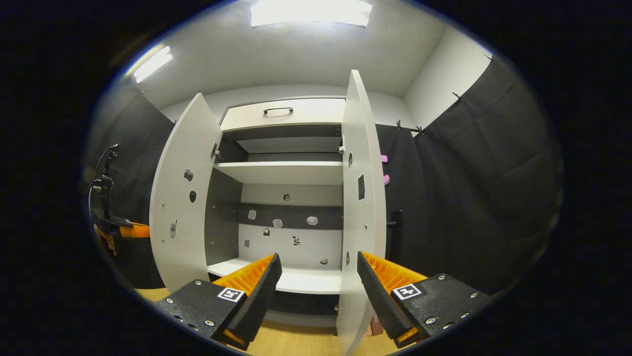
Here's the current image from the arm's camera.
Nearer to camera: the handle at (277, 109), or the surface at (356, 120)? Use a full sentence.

Between the handle at (277, 109) and the surface at (356, 120), the one more in the foreground is the surface at (356, 120).

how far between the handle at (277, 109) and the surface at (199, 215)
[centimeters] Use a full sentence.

The 3D distance between the handle at (277, 109) and the surface at (199, 215) comes to 53.0 cm.

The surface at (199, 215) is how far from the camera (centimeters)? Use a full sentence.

The camera sees the surface at (199, 215) at a depth of 41.8 cm.

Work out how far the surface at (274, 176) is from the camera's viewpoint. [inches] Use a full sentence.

The z-distance from the camera to the surface at (274, 176) is 24.6 in.

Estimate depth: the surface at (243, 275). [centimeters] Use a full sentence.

The surface at (243, 275) sits 9.4 cm from the camera.

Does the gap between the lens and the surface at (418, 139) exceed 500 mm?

yes

